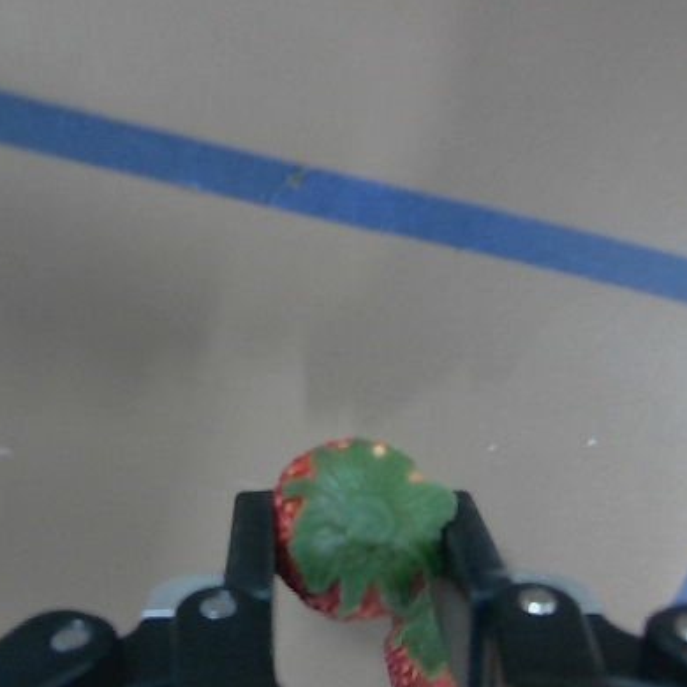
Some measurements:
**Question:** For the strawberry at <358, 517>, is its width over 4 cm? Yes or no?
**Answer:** No.

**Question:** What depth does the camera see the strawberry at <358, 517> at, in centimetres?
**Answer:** 14.3

